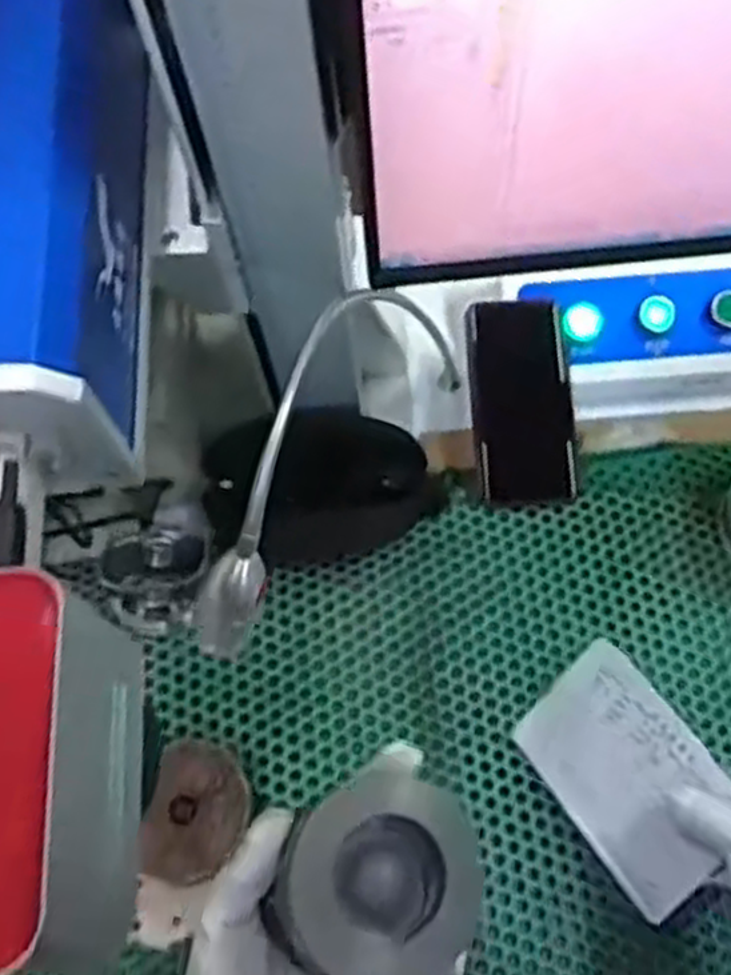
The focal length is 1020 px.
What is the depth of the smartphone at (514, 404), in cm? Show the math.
Edge pixels: (509, 299), (528, 507)
Real size parallel to the image plane ≈ 16.5 cm
Apparent size = sqrt((528 - 509)^2 + (507 - 299)^2) = 209 px
Depth = focal length * real size / apparent size = 1020 * 16.5 / 209 = 80.5 cm
